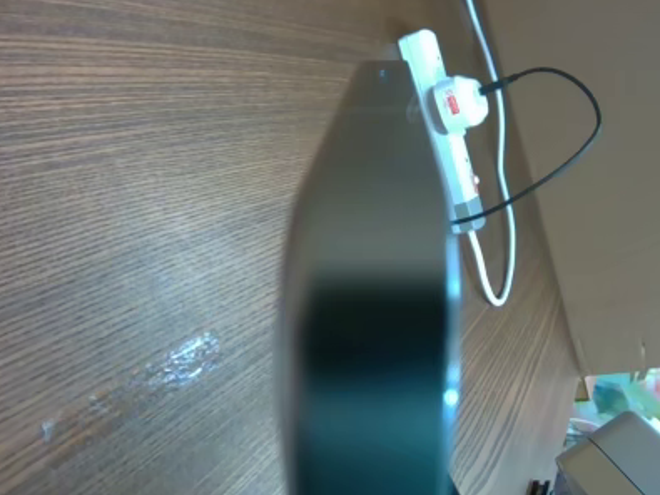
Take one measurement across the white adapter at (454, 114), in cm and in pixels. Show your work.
Real size ≈ 18.5 cm
Edges: (429, 31), (482, 207)
Apparent size = √((482 - 429)² + (207 - 31)²) = 184 px
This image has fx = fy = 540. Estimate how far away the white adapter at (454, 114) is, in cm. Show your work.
Depth = focal length × real size / apparent size = 540 × 18.5 / 184 = 54.3 cm
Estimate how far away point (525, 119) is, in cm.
88.1
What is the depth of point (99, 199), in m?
0.226
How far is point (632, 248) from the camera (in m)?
0.878
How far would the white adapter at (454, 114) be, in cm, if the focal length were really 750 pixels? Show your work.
Depth = focal length × real size / apparent size = 750 × 18.5 / 184 = 75.4 cm
